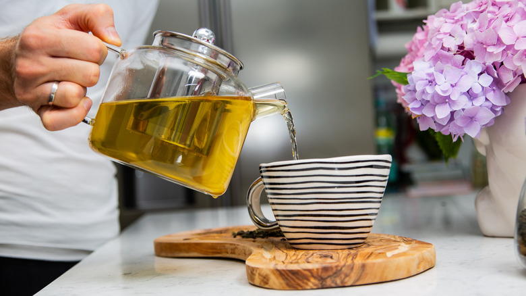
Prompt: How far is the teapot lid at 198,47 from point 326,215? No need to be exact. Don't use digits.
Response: Seven inches

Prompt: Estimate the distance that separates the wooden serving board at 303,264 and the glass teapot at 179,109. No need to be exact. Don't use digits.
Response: Seven inches

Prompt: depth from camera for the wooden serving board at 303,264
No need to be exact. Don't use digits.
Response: Twenty-three inches

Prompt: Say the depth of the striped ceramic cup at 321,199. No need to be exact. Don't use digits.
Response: Twenty-four inches

